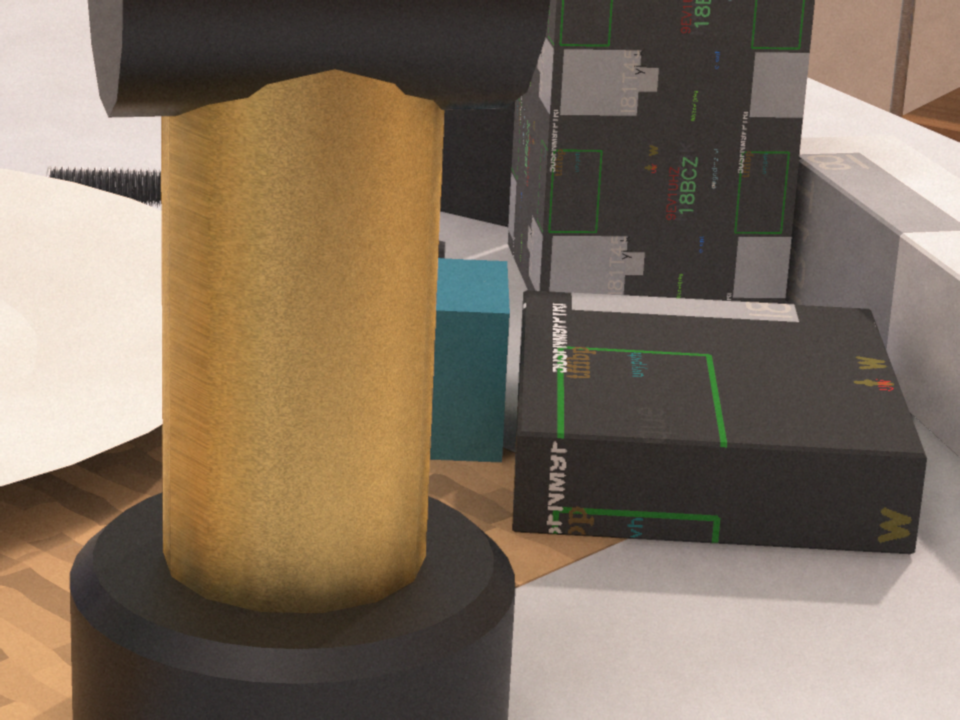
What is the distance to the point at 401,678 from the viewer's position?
1.208 feet

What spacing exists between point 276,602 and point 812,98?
524 millimetres

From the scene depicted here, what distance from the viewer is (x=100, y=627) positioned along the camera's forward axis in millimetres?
376

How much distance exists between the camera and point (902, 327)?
0.566 metres

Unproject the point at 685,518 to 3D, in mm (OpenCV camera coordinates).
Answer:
(44, 34, 487)

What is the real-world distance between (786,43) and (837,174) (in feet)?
0.126

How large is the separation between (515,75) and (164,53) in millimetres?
55

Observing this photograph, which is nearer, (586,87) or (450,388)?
(450,388)

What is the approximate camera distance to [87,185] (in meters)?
0.668

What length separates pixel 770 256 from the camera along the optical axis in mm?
621

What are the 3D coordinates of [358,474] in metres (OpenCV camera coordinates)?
(-0.020, 0.019, 0.371)

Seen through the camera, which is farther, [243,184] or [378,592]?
[378,592]

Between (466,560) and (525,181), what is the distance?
0.257 metres

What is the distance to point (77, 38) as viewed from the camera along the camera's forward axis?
0.890 metres

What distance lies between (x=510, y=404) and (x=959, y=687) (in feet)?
0.517

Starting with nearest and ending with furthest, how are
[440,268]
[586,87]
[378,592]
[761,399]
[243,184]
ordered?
[243,184] → [378,592] → [761,399] → [440,268] → [586,87]

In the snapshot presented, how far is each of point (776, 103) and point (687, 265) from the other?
0.050 meters

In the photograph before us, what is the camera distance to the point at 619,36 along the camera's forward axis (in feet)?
1.946

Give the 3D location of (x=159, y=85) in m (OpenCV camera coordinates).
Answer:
(-0.048, -0.041, 0.339)

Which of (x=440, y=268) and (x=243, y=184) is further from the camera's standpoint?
(x=440, y=268)

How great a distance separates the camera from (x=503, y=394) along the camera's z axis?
0.518 meters

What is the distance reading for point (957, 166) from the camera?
77.7cm

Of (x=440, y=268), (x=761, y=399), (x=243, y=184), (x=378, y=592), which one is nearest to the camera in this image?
(x=243, y=184)
